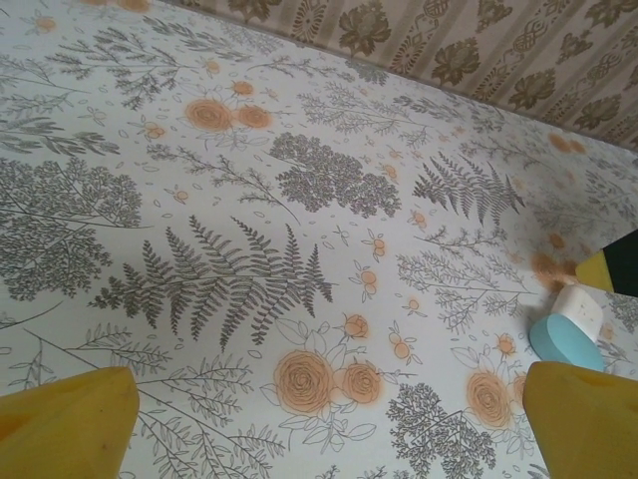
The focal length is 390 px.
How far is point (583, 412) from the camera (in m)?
0.076
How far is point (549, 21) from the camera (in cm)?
49.5
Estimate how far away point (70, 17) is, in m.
0.346
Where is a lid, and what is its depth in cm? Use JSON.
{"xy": [556, 339], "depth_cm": 31.7}
